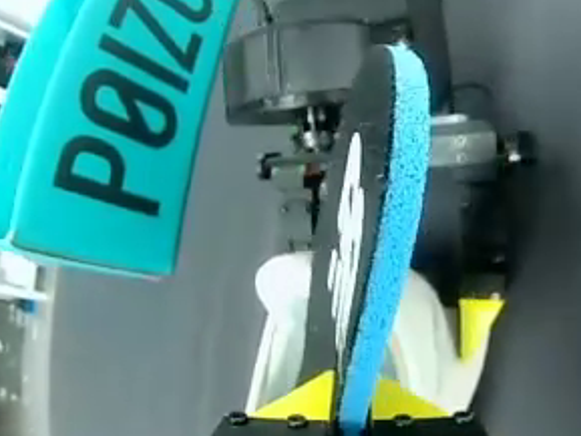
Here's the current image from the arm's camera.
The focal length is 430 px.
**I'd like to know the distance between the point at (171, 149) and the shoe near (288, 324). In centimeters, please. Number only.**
24.5

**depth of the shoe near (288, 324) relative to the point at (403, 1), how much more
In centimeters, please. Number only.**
4.7

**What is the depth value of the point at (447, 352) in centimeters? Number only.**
17.6

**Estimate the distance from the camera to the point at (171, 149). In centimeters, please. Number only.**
38.0

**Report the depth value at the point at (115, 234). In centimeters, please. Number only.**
33.6

